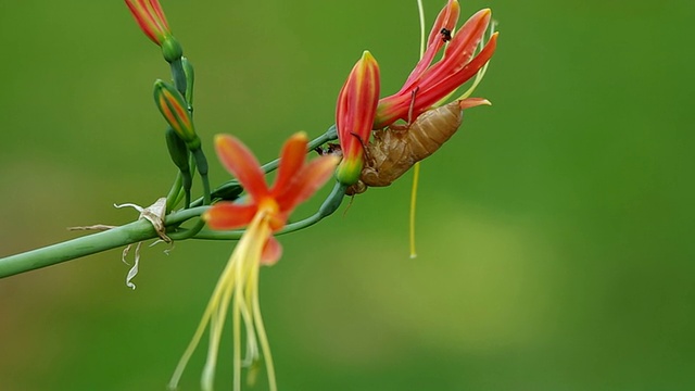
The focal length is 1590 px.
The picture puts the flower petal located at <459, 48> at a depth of 0.34 m.
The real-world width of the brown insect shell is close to 0.01 m.
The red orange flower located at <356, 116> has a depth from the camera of 0.33 m.
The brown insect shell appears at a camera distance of 0.34 m.
